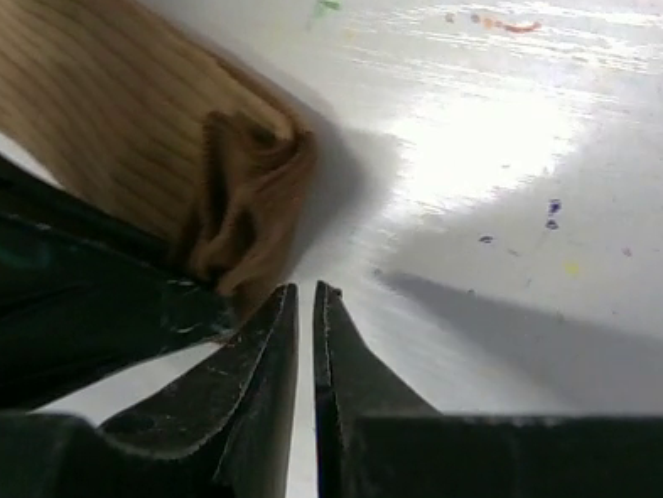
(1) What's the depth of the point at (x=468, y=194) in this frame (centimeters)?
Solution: Approximately 14.1 centimeters.
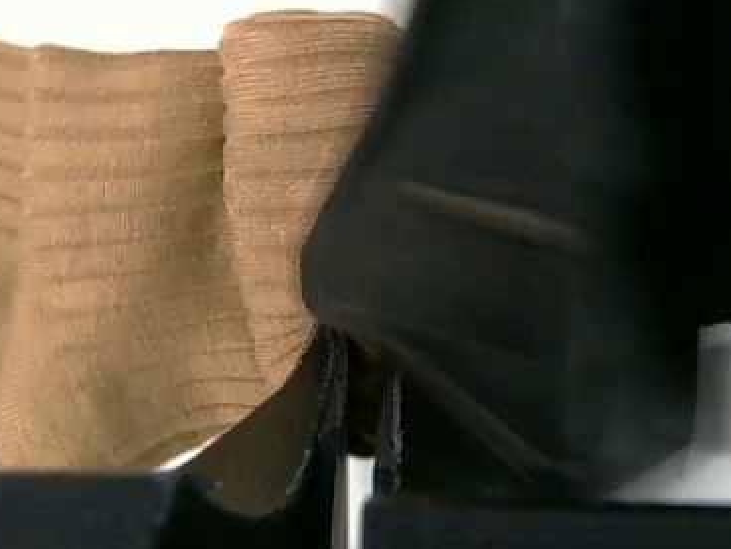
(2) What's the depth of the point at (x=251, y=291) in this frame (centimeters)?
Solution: Approximately 14.4 centimeters.
